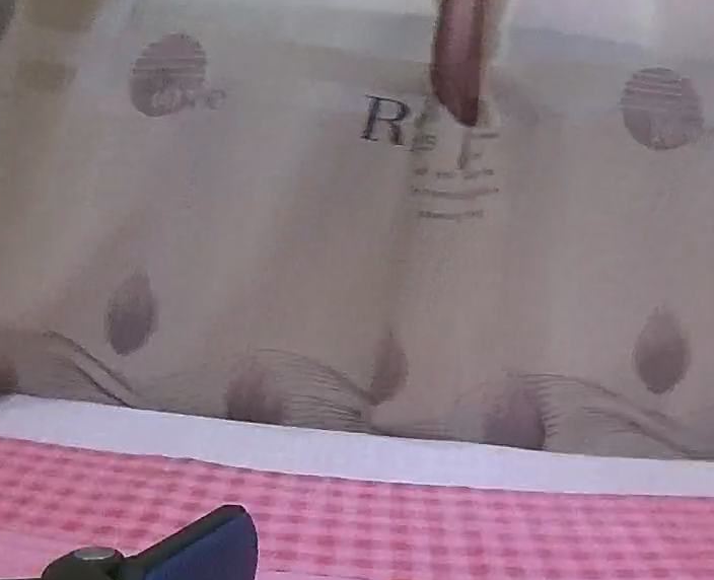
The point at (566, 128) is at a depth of 0.664 m.
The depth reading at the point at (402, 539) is 0.511 m.
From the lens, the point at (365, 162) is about 0.683 m away.
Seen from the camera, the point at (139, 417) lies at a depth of 0.703 m.
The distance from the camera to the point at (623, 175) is 0.668 m.
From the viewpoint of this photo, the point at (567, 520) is 0.556 m away.
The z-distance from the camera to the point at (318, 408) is 0.719 m.
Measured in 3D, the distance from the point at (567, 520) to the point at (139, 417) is 0.400 m.
